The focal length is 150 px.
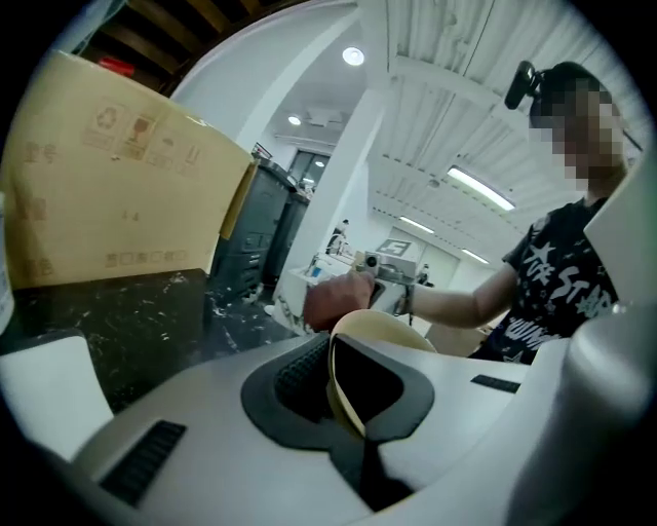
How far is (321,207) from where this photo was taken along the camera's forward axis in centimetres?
126.8

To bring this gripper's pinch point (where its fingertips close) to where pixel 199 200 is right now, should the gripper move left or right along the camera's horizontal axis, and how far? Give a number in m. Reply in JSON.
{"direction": "left", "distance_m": 0.314}

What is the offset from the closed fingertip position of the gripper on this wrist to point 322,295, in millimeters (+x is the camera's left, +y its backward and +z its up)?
(14, -36, 20)

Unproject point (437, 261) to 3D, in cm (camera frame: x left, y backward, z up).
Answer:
(-365.2, -460.9, -3.1)

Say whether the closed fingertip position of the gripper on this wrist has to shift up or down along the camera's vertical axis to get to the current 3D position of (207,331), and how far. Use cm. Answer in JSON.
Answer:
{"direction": "down", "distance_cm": 5.8}

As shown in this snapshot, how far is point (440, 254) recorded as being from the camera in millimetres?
4564

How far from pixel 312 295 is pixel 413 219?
5.093 metres

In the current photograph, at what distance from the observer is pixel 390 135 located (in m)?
1.992

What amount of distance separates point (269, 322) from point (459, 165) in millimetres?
3075

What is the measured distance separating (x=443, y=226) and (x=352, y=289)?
5443 millimetres

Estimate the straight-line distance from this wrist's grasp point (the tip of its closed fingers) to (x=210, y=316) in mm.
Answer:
247

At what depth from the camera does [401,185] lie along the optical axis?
133.82 inches

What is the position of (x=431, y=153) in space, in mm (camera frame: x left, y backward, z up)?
(-1623, -1909, 1696)

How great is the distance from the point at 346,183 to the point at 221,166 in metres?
1.093

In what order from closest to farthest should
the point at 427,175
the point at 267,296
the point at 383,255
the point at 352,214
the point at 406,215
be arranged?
the point at 383,255
the point at 267,296
the point at 427,175
the point at 406,215
the point at 352,214

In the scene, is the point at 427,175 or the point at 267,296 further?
the point at 427,175

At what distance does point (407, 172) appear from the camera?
8.994 feet

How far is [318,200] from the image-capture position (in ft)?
4.165

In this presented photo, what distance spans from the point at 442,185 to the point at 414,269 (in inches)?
136.18

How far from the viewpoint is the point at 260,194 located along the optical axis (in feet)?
2.760

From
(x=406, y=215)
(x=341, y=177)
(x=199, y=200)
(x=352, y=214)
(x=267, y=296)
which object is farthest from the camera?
(x=352, y=214)

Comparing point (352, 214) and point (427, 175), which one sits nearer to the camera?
point (427, 175)

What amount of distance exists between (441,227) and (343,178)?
4498 mm

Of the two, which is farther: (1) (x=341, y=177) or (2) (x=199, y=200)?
(1) (x=341, y=177)

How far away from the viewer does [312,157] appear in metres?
6.023

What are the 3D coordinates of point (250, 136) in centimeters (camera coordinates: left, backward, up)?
(31.2, -48.4, 49.8)

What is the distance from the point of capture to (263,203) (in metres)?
0.905
